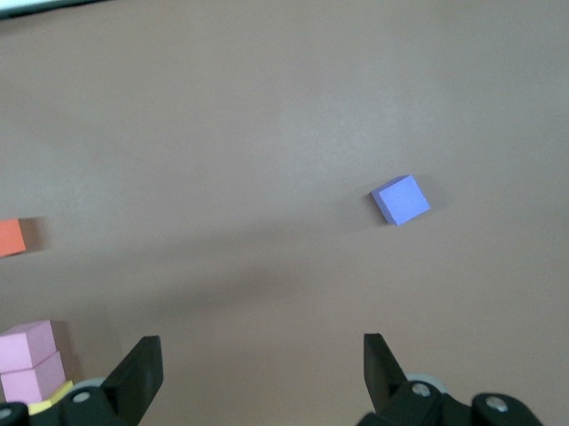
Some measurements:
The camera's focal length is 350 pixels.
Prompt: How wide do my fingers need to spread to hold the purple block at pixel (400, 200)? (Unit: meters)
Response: 0.070 meters

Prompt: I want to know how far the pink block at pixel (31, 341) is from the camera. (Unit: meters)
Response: 0.571 meters

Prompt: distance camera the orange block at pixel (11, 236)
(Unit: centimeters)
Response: 58.6 centimeters

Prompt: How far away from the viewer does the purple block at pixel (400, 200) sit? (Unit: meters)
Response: 0.535 meters

